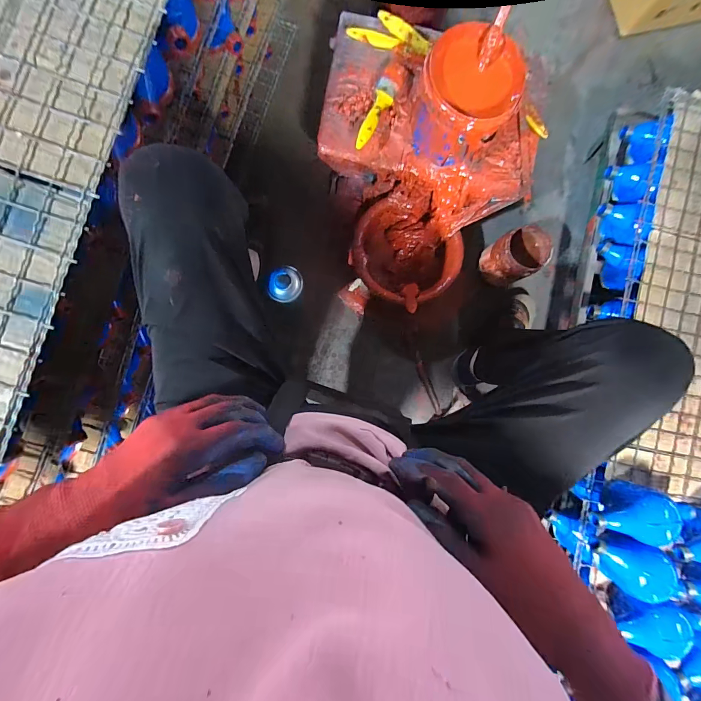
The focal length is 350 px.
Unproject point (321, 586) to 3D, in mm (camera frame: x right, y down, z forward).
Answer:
(-14, 114, 169)

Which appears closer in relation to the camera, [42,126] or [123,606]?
[123,606]

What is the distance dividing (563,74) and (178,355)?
105.8cm

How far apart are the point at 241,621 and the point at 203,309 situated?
10.08 inches

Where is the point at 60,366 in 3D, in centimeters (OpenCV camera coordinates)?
(-36.6, 2.0, 44.0)

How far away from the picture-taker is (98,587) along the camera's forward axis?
0.142 meters

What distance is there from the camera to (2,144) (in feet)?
1.198

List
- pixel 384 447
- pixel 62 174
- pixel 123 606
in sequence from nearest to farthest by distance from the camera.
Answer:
1. pixel 123 606
2. pixel 384 447
3. pixel 62 174

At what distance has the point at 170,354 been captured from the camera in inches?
13.24

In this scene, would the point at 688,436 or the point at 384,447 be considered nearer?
the point at 384,447

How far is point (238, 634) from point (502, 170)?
722mm

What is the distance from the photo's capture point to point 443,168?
0.609 metres

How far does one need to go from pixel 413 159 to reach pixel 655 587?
777 millimetres

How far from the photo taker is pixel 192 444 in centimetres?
24.0

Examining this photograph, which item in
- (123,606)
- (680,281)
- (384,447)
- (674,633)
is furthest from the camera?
(680,281)

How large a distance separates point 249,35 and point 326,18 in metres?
0.277

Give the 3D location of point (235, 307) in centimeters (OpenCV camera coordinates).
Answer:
(-11.4, -4.3, 34.6)

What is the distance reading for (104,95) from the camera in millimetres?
379

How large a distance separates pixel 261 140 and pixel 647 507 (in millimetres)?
1006

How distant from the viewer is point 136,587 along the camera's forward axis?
5.64 inches

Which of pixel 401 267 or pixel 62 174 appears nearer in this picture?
pixel 62 174

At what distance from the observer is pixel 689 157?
613 mm

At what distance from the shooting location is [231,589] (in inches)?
6.20
